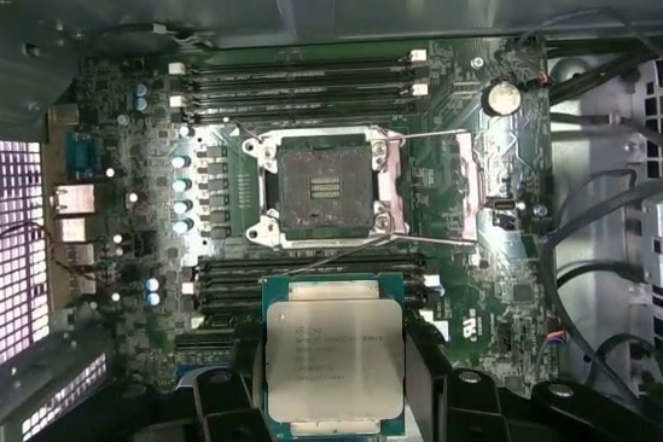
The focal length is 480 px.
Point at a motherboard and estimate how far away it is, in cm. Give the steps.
Location: (239, 167)
Edges: (86, 216), (548, 216)
Size in pixels = 548 - 86 = 462 px
Physical size ≈ 28.9 cm
Distance from the camera = focal length * physical size / size in pixels = 480 * 28.9 / 462 = 30.0 cm
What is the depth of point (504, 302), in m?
0.30
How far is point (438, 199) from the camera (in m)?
0.30
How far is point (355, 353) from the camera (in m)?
0.15
